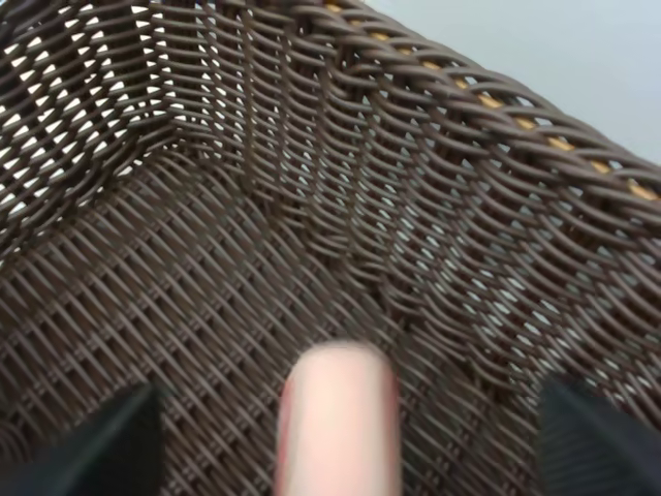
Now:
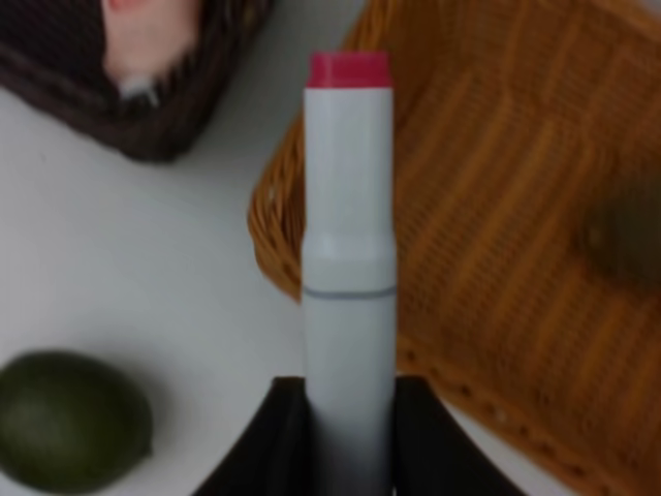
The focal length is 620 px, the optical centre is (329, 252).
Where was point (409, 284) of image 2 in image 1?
out of view
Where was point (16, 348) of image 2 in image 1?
out of view
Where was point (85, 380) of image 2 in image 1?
out of view
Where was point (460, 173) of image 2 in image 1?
out of view
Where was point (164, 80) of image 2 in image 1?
out of view
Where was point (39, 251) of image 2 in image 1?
out of view
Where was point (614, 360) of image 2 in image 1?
out of view
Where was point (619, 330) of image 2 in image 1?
out of view
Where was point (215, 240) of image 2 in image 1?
out of view
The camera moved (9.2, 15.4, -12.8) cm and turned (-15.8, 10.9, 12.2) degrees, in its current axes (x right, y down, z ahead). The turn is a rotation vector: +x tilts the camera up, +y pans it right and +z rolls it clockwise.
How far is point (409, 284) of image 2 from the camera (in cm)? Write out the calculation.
Same point in image 1: out of view, so can't triangulate
Depth by eye: about 31.0 cm
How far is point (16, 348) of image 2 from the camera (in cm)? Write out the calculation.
Same point in image 1: out of view, so can't triangulate
Depth by eye: about 31.1 cm
